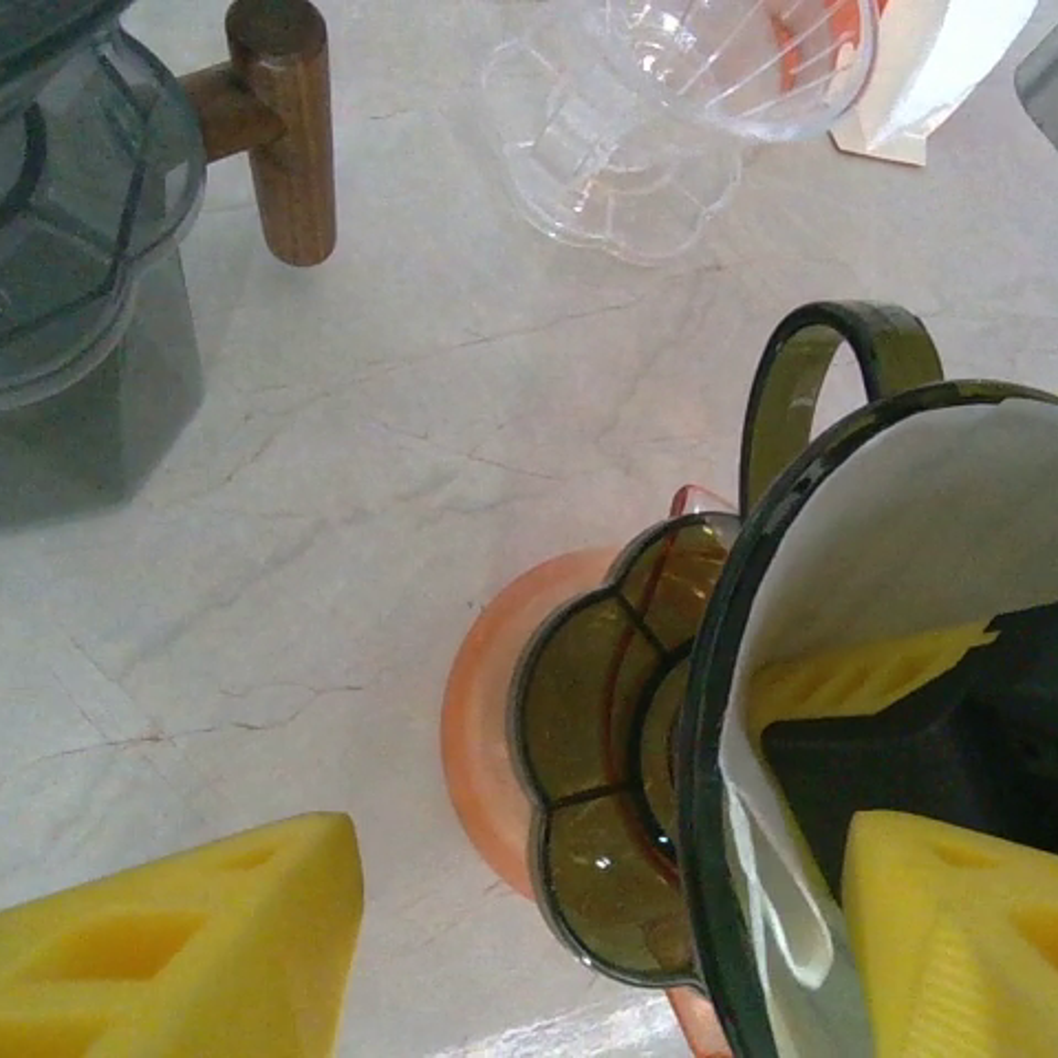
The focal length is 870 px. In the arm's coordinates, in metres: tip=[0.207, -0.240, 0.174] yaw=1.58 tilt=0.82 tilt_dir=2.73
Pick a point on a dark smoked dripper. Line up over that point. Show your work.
Dark smoked dripper: pixel (609, 772)
Where the gripper would land: (359, 811)
Gap right in the image ≈ 0.030 m
Gap up in the image ≈ 0.010 m
Image right, in the arm's axes = (cos(yaw), sin(yaw)) = (cos(1.58), sin(1.58)) = (-0.009, 1.000)
Image up, in the arm's axes = (-sin(yaw), cos(yaw)) = (-1.000, -0.009)
Move = gap right · image right + gap up · image up = 0.030 · (-0.009, 1.000) + 0.010 · (-1.000, -0.009) = (-0.010, 0.030) m
Target = tip + move = (0.207, -0.240) + (-0.010, 0.030) = (0.197, -0.210) m
Distance to move = √((-0.010)² + 0.030²) = 0.032 m
Lined up already (within 0.02 m)? 0.032 ≥ 0.02, so no
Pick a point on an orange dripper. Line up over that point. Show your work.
Orange dripper: pixel (481, 739)
Where the gripper would land: (359, 811)
Gap right in the image ≈ 0.031 m
Gap up in the image ≈ 0.020 m
Image right, in the arm's axes = (cos(yaw), sin(yaw)) = (cos(1.58), sin(1.58)) = (-0.009, 1.000)
Image up, in the arm's axes = (-sin(yaw), cos(yaw)) = (-1.000, -0.009)
Move = gap right · image right + gap up · image up = 0.031 · (-0.009, 1.000) + 0.020 · (-1.000, -0.009) = (-0.020, 0.031) m
Target = tip + move = (0.207, -0.240) + (-0.020, 0.031) = (0.187, -0.209) m
Distance to move = √((-0.020)² + 0.031²) = 0.037 m
Lined up already (within 0.02 m)? 0.037 ≥ 0.02, so no
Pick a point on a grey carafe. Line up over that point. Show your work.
Grey carafe: pixel (36, 287)
Where the gripper would land: (359, 811)
Gap right in the image ≈ -0.073 m
Gap up in the image ≈ 0.085 m
Image right, in the arm's axes = (cos(yaw), sin(yaw)) = (cos(1.58), sin(1.58)) = (-0.009, 1.000)
Image up, in the arm's axes = (-sin(yaw), cos(yaw)) = (-1.000, -0.009)
Move = gap right · image right + gap up · image up = -0.073 · (-0.009, 1.000) + 0.085 · (-1.000, -0.009) = (-0.084, -0.074) m
Target = tip + move = (0.207, -0.240) + (-0.084, -0.074) = (0.123, -0.314) m
Distance to move = √((-0.084)² + (-0.074)²) = 0.112 m
Lined up already (within 0.02 m)? 0.112 ≥ 0.02, so no
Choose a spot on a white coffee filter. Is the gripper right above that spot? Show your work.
White coffee filter: pixel (984, 508)
Where the gripper would land: (359, 811)
Gap right in the image ≈ 0.058 m
Gap up in the image ≈ 0.046 m
Image right, in the arm's axes = (cos(yaw), sin(yaw)) = (cos(1.58), sin(1.58)) = (-0.009, 1.000)
Image up, in the arm's axes = (-sin(yaw), cos(yaw)) = (-1.000, -0.009)
Move = gap right · image right + gap up · image up = 0.058 · (-0.009, 1.000) + 0.046 · (-1.000, -0.009) = (-0.047, 0.058) m
Target = tip + move = (0.207, -0.240) + (-0.047, 0.058) = (0.160, -0.182) m
Distance to move = √((-0.047)² + 0.058²) = 0.075 m
Lined up (within 0.02 m)? 0.075 ≥ 0.02, so no
